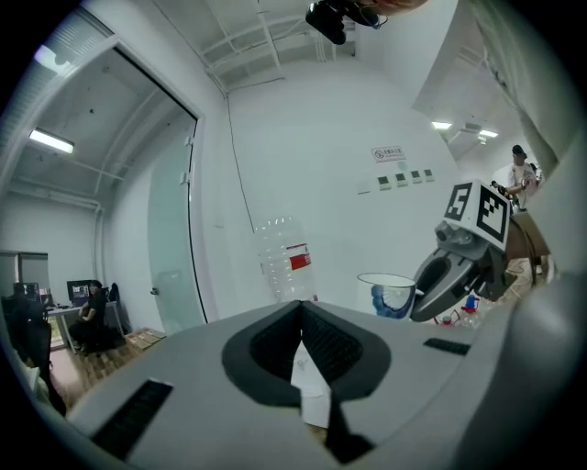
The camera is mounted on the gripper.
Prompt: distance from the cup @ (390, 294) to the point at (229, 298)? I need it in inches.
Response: 37.7 in.

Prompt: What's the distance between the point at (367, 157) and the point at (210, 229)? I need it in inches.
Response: 45.8 in.

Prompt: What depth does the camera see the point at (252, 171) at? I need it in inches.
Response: 38.2 in.

